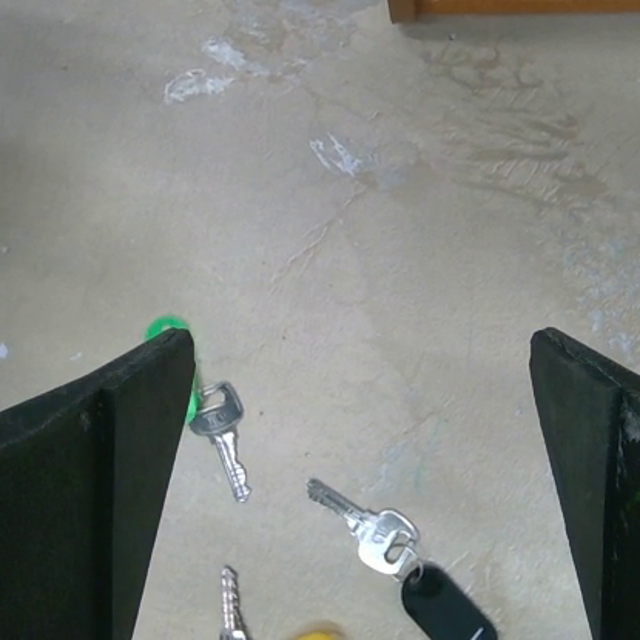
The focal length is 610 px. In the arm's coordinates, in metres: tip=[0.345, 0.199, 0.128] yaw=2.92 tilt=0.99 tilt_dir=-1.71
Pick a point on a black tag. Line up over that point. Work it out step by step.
Black tag: at (435, 600)
Where the gripper would land: (395, 337)
Gap right in the picture ≈ 0.017 m
Gap up in the picture ≈ -0.110 m
Picture right, in the arm's axes = (cos(yaw), sin(yaw)) = (cos(2.92), sin(2.92)) = (-0.976, 0.220)
Picture up, in the arm's axes = (-sin(yaw), cos(yaw)) = (-0.220, -0.976)
Move = gap right × picture right + gap up × picture up = 0.017 × (-0.976, 0.220) + (-0.110) × (-0.220, -0.976) = (0.008, 0.111) m
Goal = tip + move = (0.345, 0.199) + (0.008, 0.111) = (0.353, 0.310) m
Distance to move = √(0.008² + 0.111²) = 0.111 m
Already lined up (within 0.02 m)? 0.111 ≥ 0.02, so no
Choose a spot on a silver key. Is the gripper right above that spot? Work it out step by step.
Silver key: at (216, 423)
Where the gripper would land: (395, 337)
Gap right in the picture ≈ -0.080 m
Gap up in the picture ≈ -0.037 m
Picture right, in the arm's axes = (cos(yaw), sin(yaw)) = (cos(2.92), sin(2.92)) = (-0.976, 0.220)
Picture up, in the arm's axes = (-sin(yaw), cos(yaw)) = (-0.220, -0.976)
Move = gap right × picture right + gap up × picture up = -0.080 × (-0.976, 0.220) + (-0.037) × (-0.220, -0.976) = (0.086, 0.019) m
Goal = tip + move = (0.345, 0.199) + (0.086, 0.019) = (0.431, 0.218) m
Distance to move = √(0.086² + 0.019²) = 0.088 m
Lined up (within 0.02 m)? 0.088 ≥ 0.02, so no
